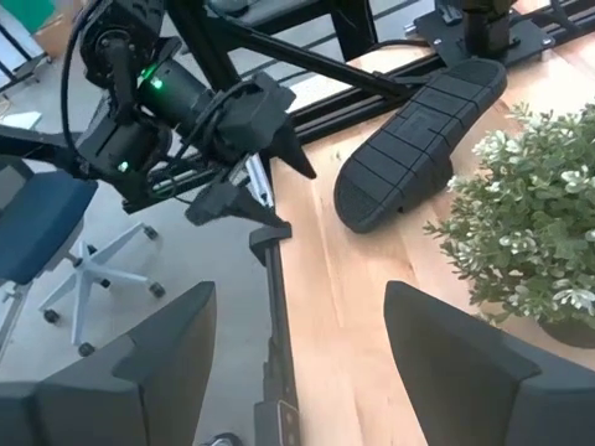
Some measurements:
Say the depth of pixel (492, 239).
Roughly 26.2 cm

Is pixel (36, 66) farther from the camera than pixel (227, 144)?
Yep

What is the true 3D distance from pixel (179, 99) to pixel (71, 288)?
Roughly 184.7 cm

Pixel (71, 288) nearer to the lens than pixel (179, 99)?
Nope

